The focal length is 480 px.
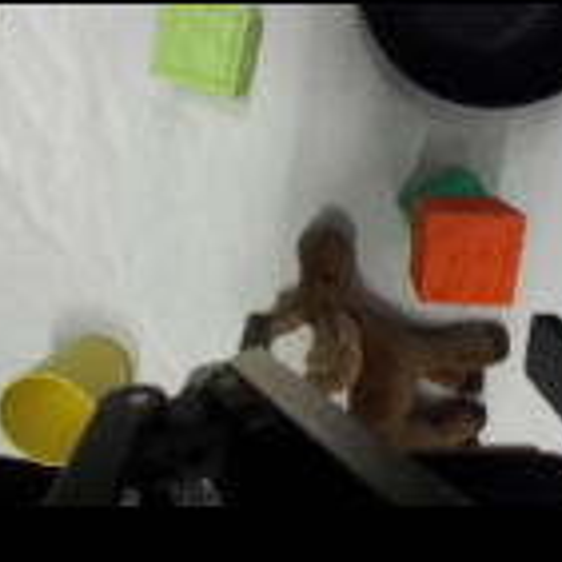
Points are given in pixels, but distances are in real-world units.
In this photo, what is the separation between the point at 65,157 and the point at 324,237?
21.3 cm

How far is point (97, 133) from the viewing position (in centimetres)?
37.3

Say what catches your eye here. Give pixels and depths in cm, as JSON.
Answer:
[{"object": "green cube", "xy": [440, 189], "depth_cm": 32.3}]

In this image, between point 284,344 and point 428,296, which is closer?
point 428,296

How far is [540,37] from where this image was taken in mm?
308

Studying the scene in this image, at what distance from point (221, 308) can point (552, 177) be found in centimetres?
28.0

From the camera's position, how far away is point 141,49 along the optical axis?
349mm

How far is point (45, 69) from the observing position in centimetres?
36.1

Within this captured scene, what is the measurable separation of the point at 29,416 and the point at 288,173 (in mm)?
281

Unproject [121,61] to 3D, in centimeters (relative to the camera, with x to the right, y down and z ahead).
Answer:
(-11.7, -16.1, 35.3)

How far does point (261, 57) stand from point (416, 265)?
187 mm

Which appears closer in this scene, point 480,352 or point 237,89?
point 237,89

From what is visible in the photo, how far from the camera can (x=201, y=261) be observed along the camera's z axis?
0.400 m

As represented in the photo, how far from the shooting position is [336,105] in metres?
0.347

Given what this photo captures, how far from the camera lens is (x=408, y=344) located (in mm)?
363

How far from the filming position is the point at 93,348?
16.25 inches

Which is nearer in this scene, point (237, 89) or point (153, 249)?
point (237, 89)

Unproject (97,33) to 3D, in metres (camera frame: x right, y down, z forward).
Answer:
(-0.132, -0.179, 0.348)
